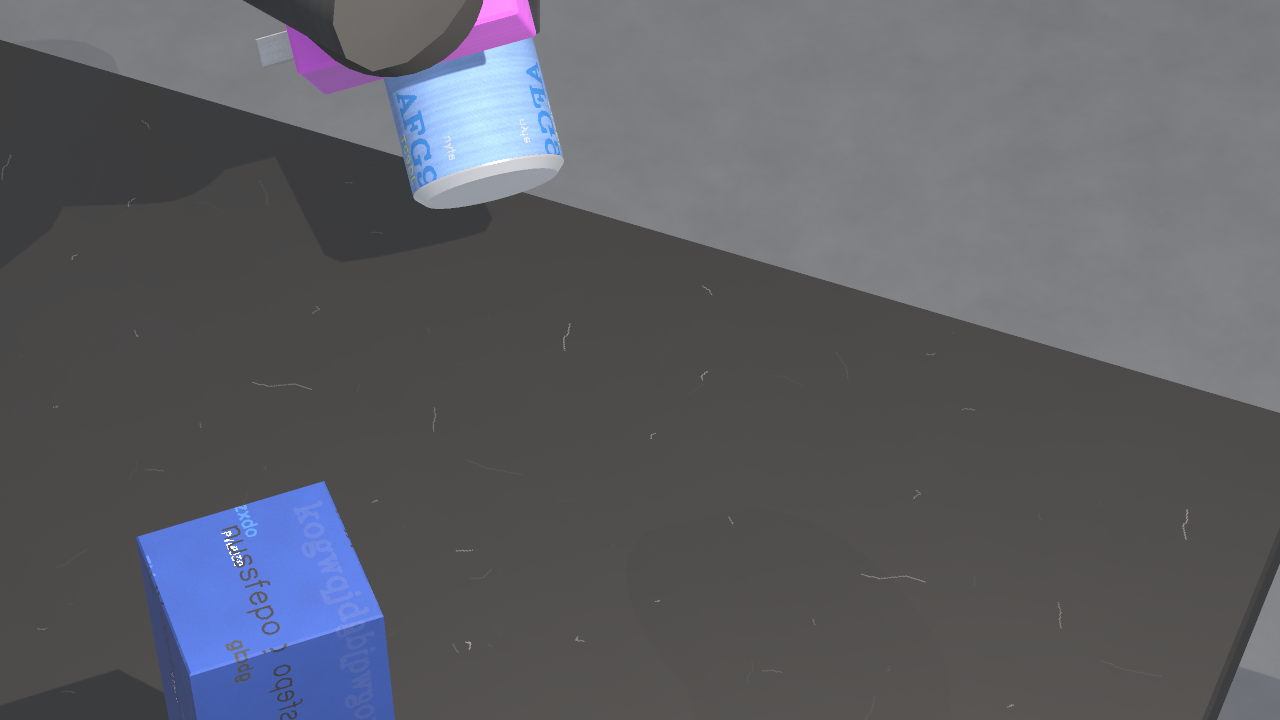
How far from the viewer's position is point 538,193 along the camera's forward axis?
8.597ft

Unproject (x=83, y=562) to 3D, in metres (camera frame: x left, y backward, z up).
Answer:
(0.239, -1.565, -0.087)

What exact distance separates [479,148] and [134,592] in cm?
24.1

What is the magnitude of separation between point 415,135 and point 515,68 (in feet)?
0.166

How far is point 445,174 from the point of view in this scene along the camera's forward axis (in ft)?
5.008

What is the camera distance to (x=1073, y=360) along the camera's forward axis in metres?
1.636

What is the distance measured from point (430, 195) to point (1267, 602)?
97.7 centimetres

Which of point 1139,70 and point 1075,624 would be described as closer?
point 1075,624

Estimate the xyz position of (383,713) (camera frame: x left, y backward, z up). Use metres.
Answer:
(0.094, -1.332, -0.129)

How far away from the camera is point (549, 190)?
2.622 metres

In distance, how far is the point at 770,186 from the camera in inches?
103.20

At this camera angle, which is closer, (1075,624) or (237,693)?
(237,693)

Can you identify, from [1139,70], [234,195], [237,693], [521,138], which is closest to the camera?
[237,693]

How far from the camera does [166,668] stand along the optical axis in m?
1.350

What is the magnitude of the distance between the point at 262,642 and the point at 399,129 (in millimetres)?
330

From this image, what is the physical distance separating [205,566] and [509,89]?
1.008 feet

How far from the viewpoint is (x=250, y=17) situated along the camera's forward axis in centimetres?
275.5

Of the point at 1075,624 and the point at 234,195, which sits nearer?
the point at 1075,624

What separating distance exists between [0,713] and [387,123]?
3.965 feet

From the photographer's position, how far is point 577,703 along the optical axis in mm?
1509

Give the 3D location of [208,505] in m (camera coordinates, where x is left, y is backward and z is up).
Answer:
(0.188, -1.586, -0.063)

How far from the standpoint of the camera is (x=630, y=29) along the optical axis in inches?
107.83

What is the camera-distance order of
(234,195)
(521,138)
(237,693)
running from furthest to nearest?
(234,195) > (521,138) > (237,693)
